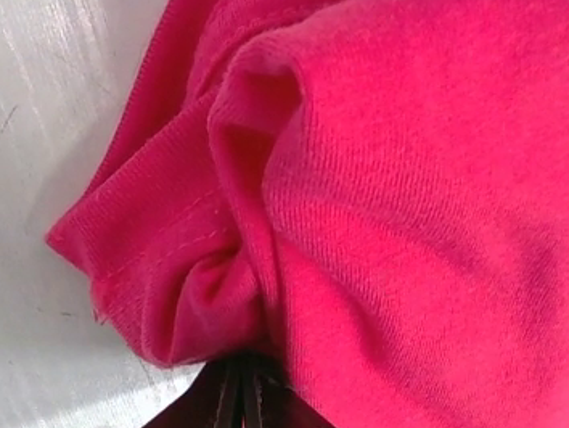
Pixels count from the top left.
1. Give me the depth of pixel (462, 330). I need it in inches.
Looks like 4.5 in.
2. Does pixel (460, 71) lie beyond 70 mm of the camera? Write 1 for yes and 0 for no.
1
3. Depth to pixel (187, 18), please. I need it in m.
Its depth is about 0.115 m.
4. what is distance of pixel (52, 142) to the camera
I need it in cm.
Roughly 11.2 cm.
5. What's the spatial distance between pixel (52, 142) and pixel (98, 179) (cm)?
~1.1 cm
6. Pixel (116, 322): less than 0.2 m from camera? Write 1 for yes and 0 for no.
1
